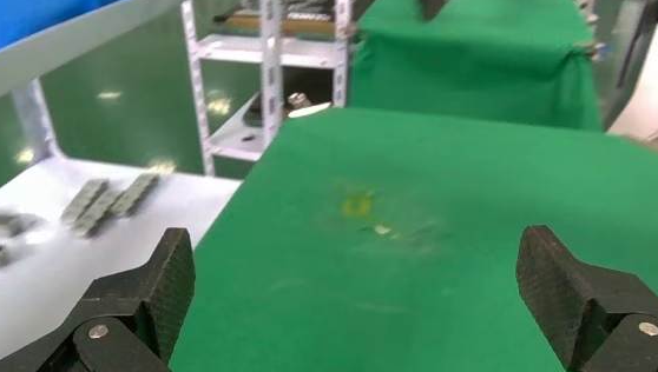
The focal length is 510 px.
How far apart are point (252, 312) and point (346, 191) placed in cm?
22.7

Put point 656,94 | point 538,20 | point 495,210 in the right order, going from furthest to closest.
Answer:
point 656,94
point 538,20
point 495,210

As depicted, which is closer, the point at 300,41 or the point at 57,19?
the point at 57,19

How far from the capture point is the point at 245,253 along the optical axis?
1.836 feet

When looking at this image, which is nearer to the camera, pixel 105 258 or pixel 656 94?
pixel 105 258

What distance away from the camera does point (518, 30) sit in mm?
1284

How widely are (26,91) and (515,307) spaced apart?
825mm

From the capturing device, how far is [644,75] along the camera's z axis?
1652mm

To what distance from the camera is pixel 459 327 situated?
1.580 feet

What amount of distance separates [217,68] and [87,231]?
2604 millimetres

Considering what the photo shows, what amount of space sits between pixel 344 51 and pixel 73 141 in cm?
172.4

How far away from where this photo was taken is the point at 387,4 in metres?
1.424

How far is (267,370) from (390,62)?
3.316 ft

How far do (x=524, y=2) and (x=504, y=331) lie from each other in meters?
1.273

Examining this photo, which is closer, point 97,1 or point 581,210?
point 97,1

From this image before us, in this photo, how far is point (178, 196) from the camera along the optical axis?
82.7cm

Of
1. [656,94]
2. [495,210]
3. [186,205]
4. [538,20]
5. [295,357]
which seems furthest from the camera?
[656,94]

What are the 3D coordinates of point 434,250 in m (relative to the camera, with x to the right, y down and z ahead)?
(0.117, 0.072, 0.571)

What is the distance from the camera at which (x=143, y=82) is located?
10.025 feet

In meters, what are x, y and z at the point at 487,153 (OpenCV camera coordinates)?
(0.229, -0.046, 0.748)

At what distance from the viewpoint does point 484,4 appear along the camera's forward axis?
1469 mm

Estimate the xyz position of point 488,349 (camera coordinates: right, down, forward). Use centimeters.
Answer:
(14.5, 14.9, 46.2)

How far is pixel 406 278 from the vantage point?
53.5cm
